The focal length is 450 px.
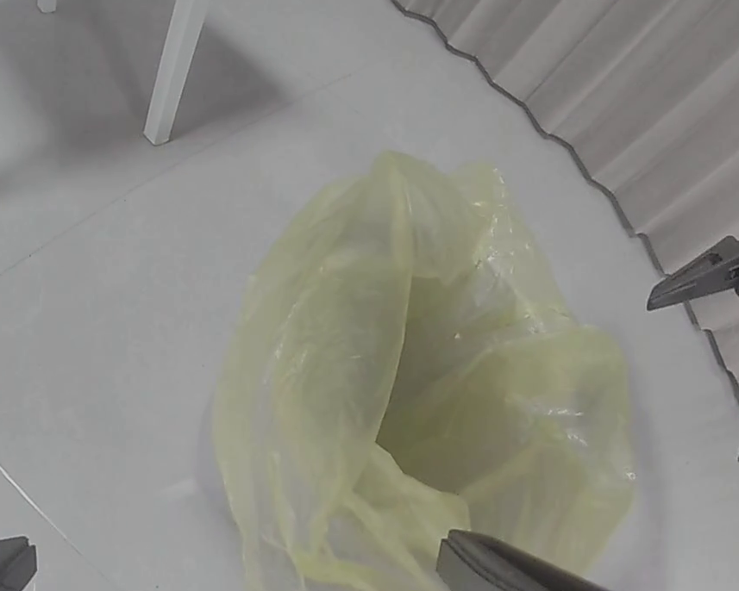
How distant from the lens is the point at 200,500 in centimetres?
35.9

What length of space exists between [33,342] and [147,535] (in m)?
0.210

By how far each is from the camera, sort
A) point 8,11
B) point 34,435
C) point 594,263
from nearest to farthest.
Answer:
point 34,435 < point 8,11 < point 594,263

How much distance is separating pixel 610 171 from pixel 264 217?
1182 mm

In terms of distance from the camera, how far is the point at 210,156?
1.860 ft

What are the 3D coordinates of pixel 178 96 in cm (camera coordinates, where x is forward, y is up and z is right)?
(48.4, 24.9, -21.9)

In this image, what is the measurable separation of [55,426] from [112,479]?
71mm

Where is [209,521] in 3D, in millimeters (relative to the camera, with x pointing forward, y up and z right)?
(355, -207, -135)

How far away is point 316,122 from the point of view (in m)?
0.737

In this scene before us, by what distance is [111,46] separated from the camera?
0.576m

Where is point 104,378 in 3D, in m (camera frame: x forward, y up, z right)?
(0.356, -0.078, -0.241)

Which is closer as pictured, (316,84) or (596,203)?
(316,84)

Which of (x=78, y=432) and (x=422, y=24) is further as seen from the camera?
(x=422, y=24)

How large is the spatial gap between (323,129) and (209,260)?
0.365m

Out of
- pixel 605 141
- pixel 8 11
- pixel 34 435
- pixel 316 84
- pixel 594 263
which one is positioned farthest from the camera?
pixel 605 141

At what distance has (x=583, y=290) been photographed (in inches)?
38.90

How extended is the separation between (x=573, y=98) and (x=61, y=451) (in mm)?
1452

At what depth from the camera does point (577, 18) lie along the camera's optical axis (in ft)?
3.733

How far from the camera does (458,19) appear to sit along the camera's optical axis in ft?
4.146

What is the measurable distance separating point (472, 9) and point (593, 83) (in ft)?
1.296

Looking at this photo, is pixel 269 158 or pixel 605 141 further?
pixel 605 141

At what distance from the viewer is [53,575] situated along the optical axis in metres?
0.254

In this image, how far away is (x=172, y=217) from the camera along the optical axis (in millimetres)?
486
